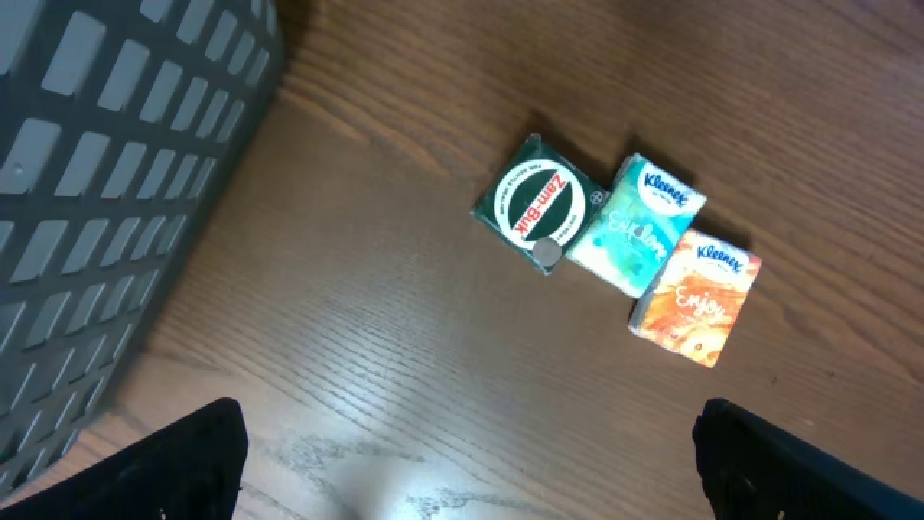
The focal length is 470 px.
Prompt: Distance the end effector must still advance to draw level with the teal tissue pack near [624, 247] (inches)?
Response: around 7.3 in

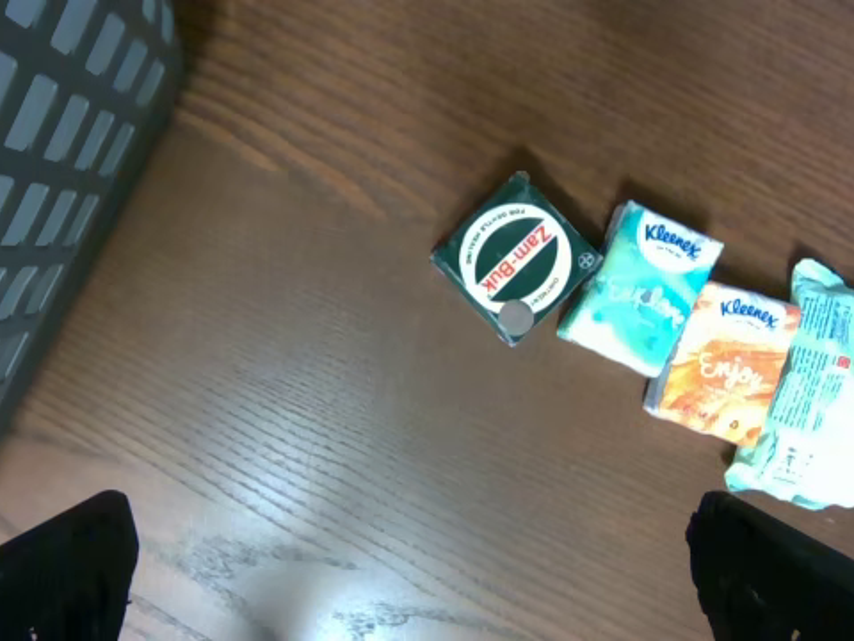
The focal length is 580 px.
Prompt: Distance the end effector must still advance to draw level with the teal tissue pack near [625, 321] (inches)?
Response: around 7.1 in

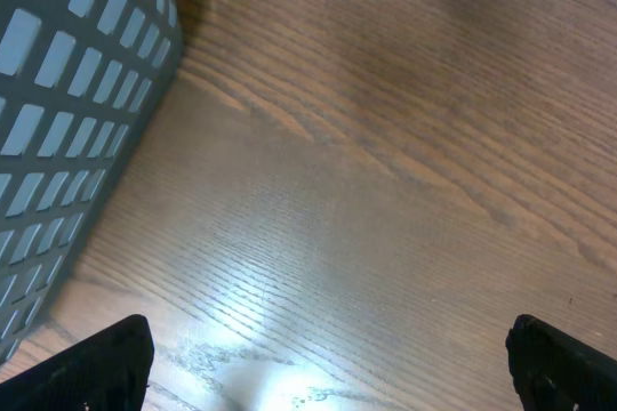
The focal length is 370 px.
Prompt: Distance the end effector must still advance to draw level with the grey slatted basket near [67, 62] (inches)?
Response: around 4.7 in

